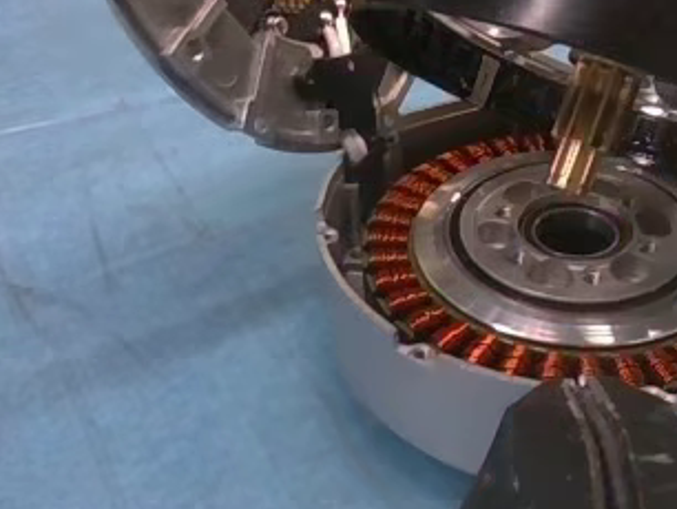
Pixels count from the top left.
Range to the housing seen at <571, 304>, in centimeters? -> 14.0 centimetres
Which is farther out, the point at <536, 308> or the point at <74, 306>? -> the point at <74, 306>
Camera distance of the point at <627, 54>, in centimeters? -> 10.0 centimetres
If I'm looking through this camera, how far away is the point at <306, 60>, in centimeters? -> 16.6 centimetres
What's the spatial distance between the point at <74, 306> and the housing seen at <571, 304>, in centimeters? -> 11.3 centimetres
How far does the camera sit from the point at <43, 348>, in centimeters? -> 19.0 centimetres
